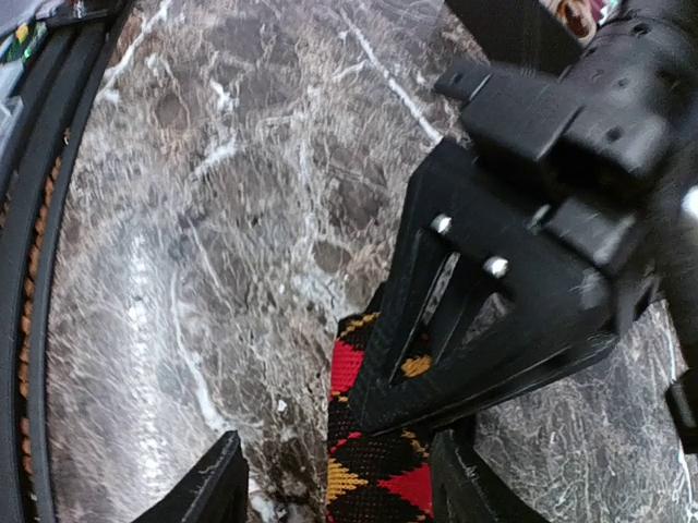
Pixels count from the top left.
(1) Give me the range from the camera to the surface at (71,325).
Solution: 5.0 in.
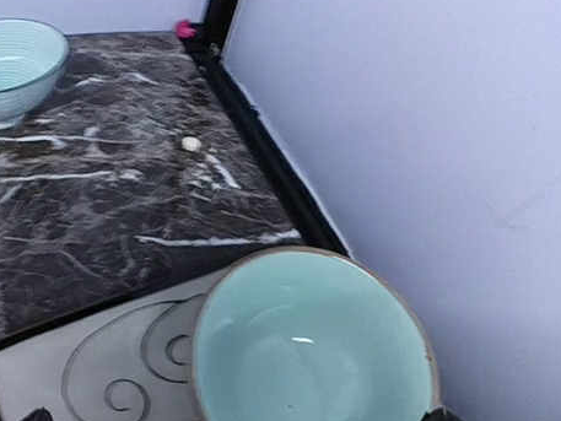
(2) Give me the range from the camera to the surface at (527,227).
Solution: 9.7 in.
